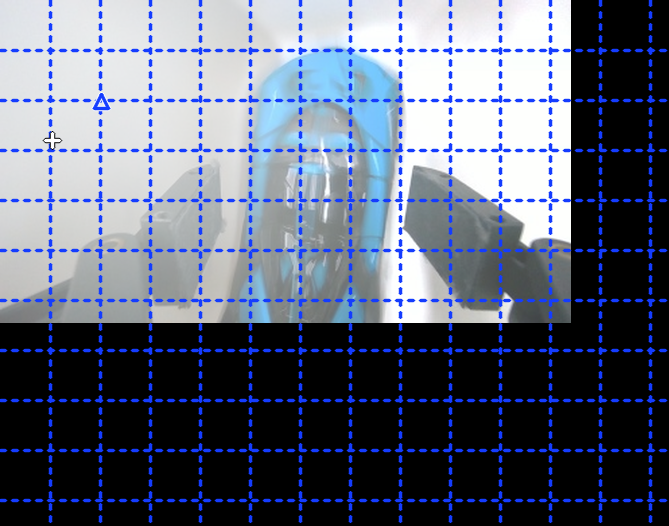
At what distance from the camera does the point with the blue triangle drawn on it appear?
7.5 in
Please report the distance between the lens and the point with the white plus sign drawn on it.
7.6 in
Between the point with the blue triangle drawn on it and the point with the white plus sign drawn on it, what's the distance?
1.7 in
